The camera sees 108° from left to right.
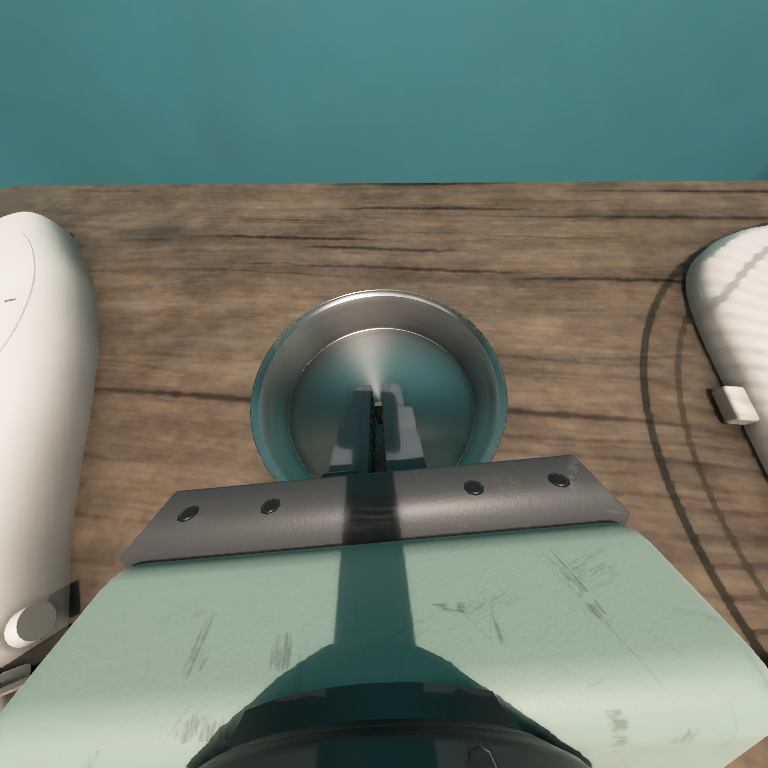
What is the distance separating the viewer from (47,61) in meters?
0.44

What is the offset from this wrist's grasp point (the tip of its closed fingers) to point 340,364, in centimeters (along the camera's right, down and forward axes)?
(-2.9, -2.3, 4.2)

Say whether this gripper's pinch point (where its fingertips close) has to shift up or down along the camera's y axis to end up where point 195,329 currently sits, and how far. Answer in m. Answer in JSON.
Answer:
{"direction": "up", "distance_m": 0.057}

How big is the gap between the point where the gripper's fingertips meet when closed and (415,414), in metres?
0.03

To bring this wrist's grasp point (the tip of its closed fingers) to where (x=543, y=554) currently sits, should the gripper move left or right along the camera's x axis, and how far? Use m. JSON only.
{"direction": "right", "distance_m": 0.033}

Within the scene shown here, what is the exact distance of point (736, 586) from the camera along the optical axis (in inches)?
5.68

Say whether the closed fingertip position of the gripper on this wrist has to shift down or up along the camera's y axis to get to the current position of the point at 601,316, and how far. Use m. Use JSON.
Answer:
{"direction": "up", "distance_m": 0.064}

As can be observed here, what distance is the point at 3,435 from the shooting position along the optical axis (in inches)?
6.61

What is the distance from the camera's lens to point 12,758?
0.04 metres

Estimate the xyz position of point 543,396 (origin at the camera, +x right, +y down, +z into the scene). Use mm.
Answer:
(114, 9, 198)

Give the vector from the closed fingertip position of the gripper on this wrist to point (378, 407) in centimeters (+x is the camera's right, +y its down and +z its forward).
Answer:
(0.0, 0.5, -0.6)

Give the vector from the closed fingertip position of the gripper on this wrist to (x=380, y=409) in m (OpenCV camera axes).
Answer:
(0.001, 0.006, -0.006)

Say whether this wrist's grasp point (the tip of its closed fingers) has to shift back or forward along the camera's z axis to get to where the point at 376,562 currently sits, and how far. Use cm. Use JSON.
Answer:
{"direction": "back", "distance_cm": 11.1}

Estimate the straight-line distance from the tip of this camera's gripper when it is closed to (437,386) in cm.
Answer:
5.1

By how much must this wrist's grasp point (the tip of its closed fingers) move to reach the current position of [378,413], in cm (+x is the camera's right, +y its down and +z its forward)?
(0.0, 0.8, -0.7)

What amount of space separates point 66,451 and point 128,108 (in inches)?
25.76

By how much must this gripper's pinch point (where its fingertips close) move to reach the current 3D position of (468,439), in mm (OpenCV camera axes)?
(57, 26, 12)

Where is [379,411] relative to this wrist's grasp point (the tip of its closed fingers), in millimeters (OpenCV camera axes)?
(1, 7, -7)
